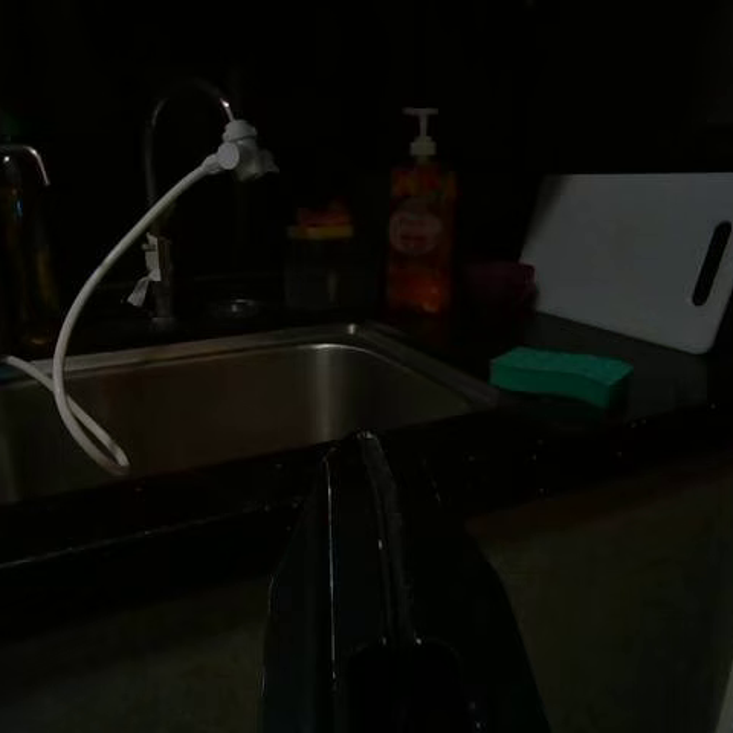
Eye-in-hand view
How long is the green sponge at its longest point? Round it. About 11 centimeters.
